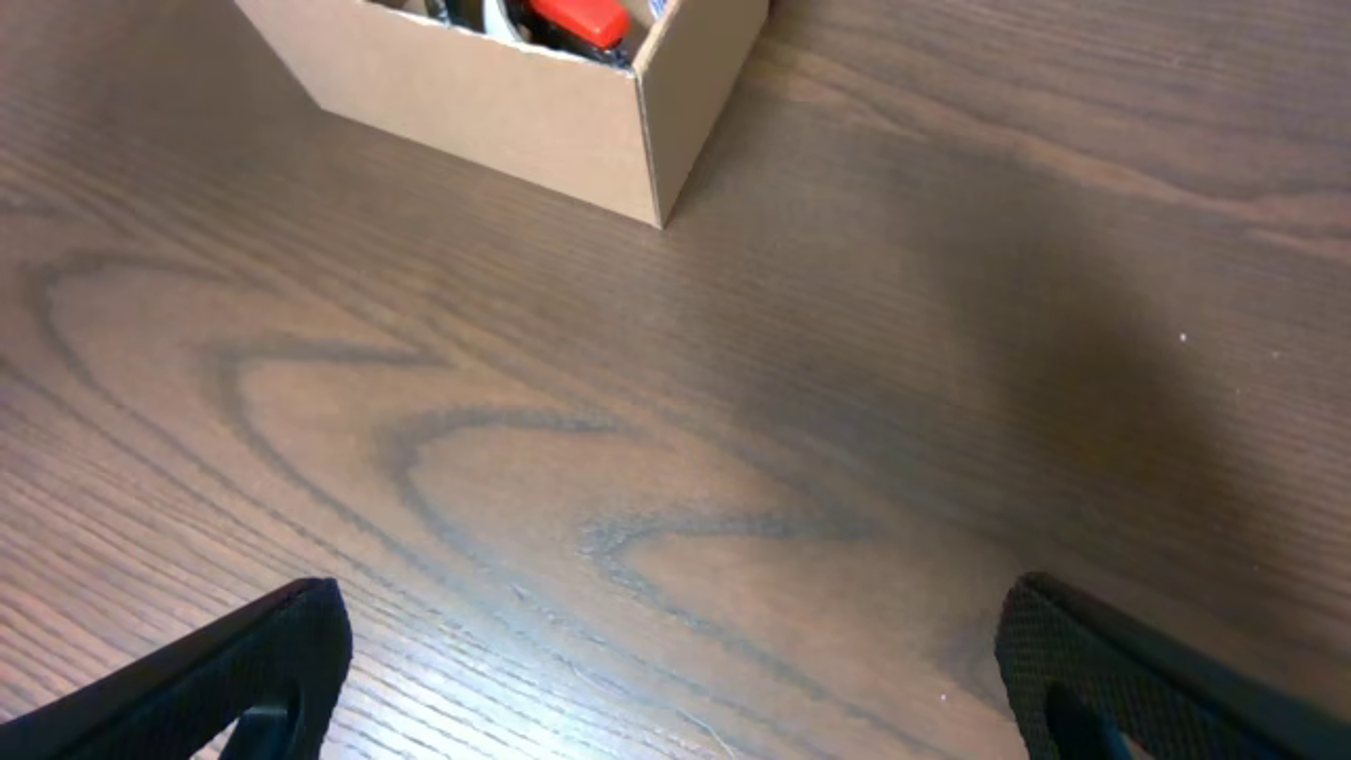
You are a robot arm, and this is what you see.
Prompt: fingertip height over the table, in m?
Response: I'd estimate 0.176 m.

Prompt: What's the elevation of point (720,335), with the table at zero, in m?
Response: Its height is 0.000 m.

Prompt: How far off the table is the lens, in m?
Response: The camera is at 0.277 m.

